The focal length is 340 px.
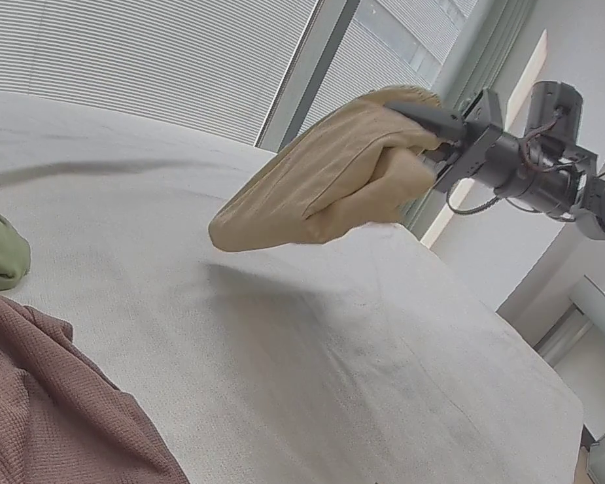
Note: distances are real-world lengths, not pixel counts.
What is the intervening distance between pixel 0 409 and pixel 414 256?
1.086 metres

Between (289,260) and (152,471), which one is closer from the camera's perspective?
(152,471)

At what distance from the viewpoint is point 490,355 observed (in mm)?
699

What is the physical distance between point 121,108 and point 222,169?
0.621 meters

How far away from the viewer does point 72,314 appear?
0.240 m

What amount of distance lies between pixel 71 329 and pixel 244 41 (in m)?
1.411

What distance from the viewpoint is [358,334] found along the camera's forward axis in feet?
1.529

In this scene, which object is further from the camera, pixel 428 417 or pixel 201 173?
pixel 201 173

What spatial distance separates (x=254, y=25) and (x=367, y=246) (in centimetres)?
103.2

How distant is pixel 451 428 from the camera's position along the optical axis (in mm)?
393

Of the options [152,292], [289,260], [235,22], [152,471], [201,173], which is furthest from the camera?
[235,22]

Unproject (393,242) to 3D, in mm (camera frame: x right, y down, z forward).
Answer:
(283, -4, 1089)

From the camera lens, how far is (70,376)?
168 mm

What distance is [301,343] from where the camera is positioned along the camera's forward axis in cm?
38.0

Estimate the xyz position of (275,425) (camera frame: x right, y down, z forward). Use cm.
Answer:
(-1.7, 15.3, 25.9)

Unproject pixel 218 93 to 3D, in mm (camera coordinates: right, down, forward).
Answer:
(-315, -622, 1355)

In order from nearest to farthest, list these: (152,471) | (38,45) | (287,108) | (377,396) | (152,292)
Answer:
(152,471)
(152,292)
(377,396)
(38,45)
(287,108)

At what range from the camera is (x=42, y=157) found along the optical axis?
455 mm

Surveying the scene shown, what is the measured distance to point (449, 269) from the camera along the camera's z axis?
121.1cm

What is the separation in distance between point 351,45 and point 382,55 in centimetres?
19.7

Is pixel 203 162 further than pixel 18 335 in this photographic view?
Yes

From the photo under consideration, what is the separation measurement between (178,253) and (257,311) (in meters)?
0.124

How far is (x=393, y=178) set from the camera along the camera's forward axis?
0.849 ft
